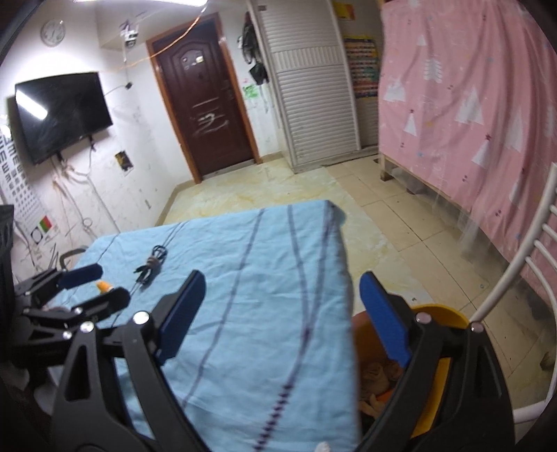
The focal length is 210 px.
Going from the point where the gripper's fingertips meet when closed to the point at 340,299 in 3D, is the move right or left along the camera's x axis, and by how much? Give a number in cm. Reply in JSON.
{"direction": "right", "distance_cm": 5.3}

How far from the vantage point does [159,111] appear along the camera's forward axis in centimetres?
203.9

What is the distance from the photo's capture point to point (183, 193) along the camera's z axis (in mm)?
2523

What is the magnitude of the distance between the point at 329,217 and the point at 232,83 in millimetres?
2451

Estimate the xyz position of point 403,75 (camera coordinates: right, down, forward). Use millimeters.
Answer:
(818, -969, 1031)

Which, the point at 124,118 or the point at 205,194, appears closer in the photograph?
the point at 124,118

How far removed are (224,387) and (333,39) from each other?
231.0cm

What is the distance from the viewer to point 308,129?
1942 mm

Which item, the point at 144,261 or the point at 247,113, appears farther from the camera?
the point at 247,113

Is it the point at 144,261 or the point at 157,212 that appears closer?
the point at 144,261

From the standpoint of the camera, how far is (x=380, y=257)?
1.11 meters

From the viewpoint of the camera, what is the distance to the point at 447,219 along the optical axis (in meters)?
1.06

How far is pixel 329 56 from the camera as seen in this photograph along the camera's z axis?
60.80 inches

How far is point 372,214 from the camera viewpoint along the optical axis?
1415 millimetres

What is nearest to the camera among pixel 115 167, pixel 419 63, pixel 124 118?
pixel 419 63

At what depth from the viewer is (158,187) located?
214.4 cm

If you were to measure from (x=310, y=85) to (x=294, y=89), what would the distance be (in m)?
0.16

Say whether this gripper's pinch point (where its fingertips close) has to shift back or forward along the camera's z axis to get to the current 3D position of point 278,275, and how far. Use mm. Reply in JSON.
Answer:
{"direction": "forward", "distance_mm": 93}

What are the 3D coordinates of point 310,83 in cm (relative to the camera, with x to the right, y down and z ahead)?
(25.7, -124.6, 168.4)

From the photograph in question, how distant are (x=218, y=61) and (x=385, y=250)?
2.59m

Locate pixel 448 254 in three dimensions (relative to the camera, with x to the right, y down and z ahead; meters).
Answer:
(0.973, 0.208, 0.960)

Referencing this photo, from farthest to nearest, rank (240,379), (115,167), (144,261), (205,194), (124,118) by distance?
(205,194) > (124,118) > (115,167) > (144,261) > (240,379)

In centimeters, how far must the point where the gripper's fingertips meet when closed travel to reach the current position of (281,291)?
8.4

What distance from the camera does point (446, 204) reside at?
40.63 inches

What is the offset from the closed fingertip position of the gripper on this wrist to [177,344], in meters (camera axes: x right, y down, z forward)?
(-0.046, 0.018, -0.056)

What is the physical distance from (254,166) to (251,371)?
103.53 inches

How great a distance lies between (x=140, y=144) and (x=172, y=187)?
0.77 m
